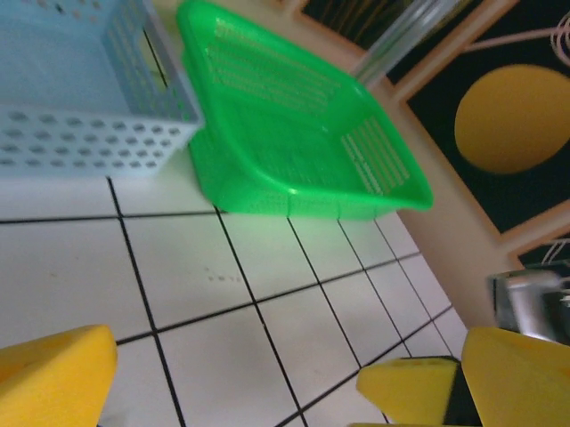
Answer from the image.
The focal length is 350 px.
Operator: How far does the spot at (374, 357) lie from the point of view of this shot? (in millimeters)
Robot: 394 millimeters.
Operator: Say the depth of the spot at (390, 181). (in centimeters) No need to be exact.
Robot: 56 centimeters.
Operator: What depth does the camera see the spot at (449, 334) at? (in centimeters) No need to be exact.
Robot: 52 centimeters.
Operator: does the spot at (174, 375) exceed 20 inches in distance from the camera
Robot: No.
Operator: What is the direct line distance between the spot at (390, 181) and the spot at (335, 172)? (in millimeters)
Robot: 89 millimeters.
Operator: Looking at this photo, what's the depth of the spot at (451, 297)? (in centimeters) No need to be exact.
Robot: 65 centimeters.
